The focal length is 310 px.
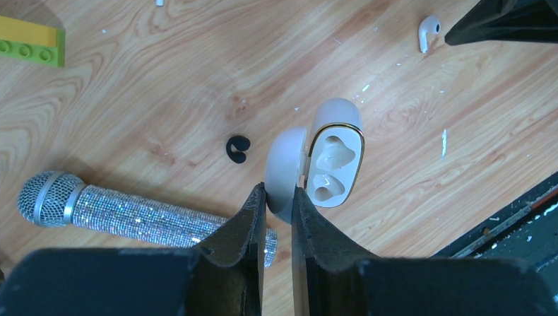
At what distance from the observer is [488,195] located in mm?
338

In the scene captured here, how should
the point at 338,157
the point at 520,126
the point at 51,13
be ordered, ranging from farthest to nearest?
1. the point at 520,126
2. the point at 51,13
3. the point at 338,157

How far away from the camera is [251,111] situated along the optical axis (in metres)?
0.294

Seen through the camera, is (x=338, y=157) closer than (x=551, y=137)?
Yes

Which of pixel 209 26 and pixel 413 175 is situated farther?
pixel 413 175

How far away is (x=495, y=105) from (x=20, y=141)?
46.8 centimetres

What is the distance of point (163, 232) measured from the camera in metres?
0.278

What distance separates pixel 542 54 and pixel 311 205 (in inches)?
13.12

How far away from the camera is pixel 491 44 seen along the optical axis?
293mm

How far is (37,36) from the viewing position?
9.34 inches

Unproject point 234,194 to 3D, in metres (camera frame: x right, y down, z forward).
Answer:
(-0.046, 0.038, 0.317)

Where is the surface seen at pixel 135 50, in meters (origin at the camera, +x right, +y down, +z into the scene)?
(-0.128, -0.096, 0.272)

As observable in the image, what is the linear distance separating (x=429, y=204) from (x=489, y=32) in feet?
0.621

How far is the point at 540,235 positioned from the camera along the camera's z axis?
1.173 ft

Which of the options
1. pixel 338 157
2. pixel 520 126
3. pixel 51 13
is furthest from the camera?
pixel 520 126

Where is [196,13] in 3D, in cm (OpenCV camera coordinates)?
(-7.3, -12.7, 26.7)

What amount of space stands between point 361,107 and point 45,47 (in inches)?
11.22

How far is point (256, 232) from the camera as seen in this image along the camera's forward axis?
0.093 m

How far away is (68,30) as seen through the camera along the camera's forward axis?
264 millimetres

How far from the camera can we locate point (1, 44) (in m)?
0.253

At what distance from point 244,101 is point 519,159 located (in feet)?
1.000

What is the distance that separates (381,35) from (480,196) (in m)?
0.212

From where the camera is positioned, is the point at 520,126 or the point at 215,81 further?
the point at 520,126
